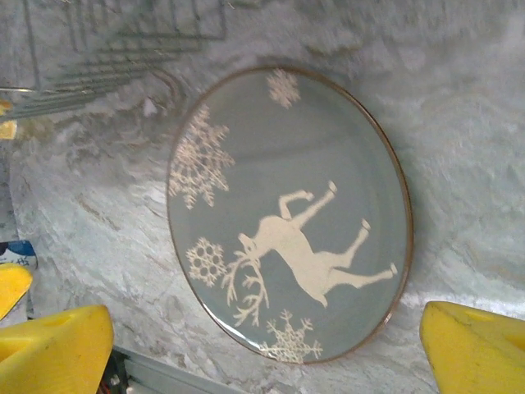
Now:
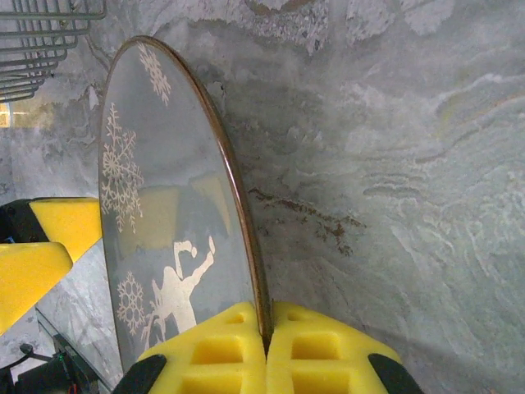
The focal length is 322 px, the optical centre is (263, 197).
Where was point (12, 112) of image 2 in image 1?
[21, 125]
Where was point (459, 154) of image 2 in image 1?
[431, 126]
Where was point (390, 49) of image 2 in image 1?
[396, 78]
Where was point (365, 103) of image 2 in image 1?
[383, 104]
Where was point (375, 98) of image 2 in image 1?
[388, 102]
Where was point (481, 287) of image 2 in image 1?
[444, 187]
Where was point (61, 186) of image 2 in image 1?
[94, 185]
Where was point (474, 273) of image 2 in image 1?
[441, 181]
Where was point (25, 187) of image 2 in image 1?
[32, 194]
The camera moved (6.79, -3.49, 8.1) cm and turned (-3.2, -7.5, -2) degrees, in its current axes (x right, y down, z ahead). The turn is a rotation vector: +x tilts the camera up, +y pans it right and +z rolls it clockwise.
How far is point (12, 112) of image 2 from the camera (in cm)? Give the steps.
Same point in image 1: (21, 125)
Lens distortion: small
With the camera's turn undone = (21, 125) rotated by (3.2, 7.5, 2) degrees = (81, 105)
Disparity in x = 81 - 12 = 69 px
Pixels from centre = 81 - 263 = -182 px
Depth = (focal length · move right - pixels from centre · move ahead) / disparity = (322 · 6.79 - (-182) · 8.1) / 69 = (2186.38 - (-1474.2)) / 69 = 3660.58 / 69 = 53.1 cm
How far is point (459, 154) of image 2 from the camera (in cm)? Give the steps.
Same point in image 1: (431, 126)
Lens distortion: small
With the camera's turn undone = (431, 126) rotated by (3.2, 7.5, 2) degrees = (495, 107)
Disparity in y = 107 - 154 = -47 px
Pixels from centre = 107 - 197 = -90 px
Depth = (focal length · move down - pixels from centre · move ahead) / disparity = (322 · (-3.49) - (-90) · 8.1) / (-47) = (-1123.78 - (-729)) / (-47) = -394.78 / (-47) = 8.4 cm
